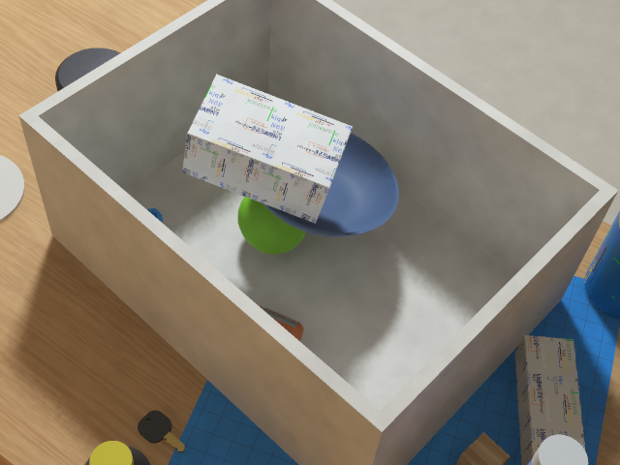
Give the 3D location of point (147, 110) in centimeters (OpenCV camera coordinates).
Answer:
(-15.5, -11.6, 89.0)

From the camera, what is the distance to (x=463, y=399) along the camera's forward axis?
817 mm

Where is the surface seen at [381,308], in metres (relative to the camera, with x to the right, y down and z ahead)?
(0.067, 0.072, 0.884)

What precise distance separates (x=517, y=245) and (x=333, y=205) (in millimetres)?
179

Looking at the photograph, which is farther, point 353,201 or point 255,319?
point 353,201

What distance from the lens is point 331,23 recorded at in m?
0.889

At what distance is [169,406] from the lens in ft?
2.676

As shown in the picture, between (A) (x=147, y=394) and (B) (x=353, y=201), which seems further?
(B) (x=353, y=201)

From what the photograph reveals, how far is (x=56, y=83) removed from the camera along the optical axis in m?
0.992

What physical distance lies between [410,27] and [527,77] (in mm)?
311

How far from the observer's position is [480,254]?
0.928 metres

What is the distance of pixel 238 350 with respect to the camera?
0.732 m

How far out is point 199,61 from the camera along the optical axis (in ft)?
2.969

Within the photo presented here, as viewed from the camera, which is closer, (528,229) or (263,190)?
(263,190)

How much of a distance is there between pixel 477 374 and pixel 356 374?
0.367ft

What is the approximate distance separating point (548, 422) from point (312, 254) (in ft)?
0.901

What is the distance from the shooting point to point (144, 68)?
84.8 cm
